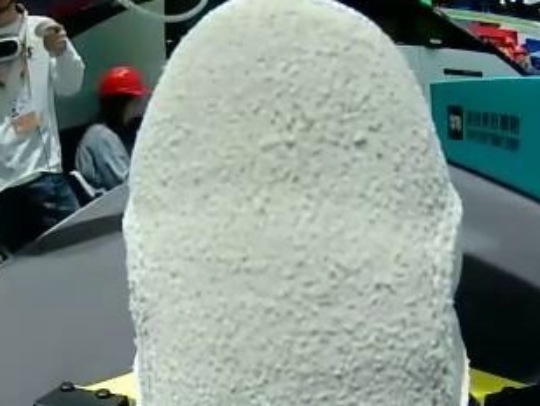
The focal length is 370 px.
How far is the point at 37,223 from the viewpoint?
1.165 metres

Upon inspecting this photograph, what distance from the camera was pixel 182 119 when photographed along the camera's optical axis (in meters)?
0.064

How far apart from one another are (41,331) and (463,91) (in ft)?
1.916

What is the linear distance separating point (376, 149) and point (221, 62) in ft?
0.103

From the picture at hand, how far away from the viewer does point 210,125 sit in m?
0.063

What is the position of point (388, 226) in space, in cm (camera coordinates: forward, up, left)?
(5.8, -0.4, -1.9)

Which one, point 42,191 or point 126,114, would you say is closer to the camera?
point 42,191

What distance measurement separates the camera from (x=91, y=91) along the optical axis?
2.403 meters

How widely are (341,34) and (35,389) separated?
0.676 ft

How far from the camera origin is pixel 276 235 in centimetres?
5.9

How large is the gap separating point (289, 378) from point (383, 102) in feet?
0.160

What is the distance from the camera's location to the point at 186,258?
0.061m

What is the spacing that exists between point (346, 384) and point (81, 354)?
184 millimetres

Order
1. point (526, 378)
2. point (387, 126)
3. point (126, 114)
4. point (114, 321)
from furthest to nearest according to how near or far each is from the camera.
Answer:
point (126, 114) → point (114, 321) → point (526, 378) → point (387, 126)

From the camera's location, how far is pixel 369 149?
0.197ft

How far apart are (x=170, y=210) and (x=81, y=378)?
152 millimetres

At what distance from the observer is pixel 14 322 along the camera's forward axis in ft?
0.721

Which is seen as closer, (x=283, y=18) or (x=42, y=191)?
(x=283, y=18)

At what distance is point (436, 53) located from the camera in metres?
2.378

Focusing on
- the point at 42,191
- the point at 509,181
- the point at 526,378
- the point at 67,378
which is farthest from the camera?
the point at 42,191

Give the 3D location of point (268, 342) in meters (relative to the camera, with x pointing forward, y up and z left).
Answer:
(0.055, -0.022, 0.001)

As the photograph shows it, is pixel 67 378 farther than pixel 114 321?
No

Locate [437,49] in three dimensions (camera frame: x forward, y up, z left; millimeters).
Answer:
(2372, 1157, -1198)
